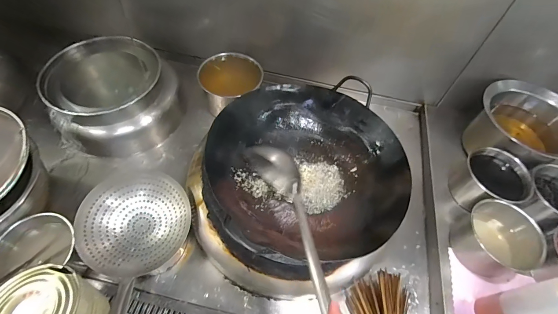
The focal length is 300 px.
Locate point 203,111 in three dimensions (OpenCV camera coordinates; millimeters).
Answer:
(-242, -145, 953)

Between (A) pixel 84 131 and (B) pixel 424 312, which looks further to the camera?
(A) pixel 84 131

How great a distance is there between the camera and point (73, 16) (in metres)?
1.06

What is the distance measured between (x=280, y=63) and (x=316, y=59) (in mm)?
136

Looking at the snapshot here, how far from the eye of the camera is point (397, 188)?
0.65 metres

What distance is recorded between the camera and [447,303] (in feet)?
2.14

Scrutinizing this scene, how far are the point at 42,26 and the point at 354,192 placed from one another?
3.718 ft

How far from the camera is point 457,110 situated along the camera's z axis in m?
0.98

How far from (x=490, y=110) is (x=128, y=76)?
1.05m

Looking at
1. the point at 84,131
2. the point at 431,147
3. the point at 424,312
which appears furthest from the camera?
the point at 431,147

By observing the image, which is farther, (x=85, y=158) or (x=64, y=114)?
(x=85, y=158)

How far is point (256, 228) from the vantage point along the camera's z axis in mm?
589

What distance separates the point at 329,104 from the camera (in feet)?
2.51

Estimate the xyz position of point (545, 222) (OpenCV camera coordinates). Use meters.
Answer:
(0.643, 0.158, 0.715)

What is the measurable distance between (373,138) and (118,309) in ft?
2.13

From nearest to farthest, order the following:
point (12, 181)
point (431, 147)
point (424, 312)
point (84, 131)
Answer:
point (12, 181) < point (424, 312) < point (84, 131) < point (431, 147)

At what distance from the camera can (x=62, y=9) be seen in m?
1.03

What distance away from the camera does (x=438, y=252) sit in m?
0.72

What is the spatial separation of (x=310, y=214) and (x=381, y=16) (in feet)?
2.15

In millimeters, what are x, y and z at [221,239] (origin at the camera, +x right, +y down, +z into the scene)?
(-128, 184, 663)

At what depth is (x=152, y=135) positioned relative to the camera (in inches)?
35.60

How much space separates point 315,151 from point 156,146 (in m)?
0.51

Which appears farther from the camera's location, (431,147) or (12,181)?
(431,147)
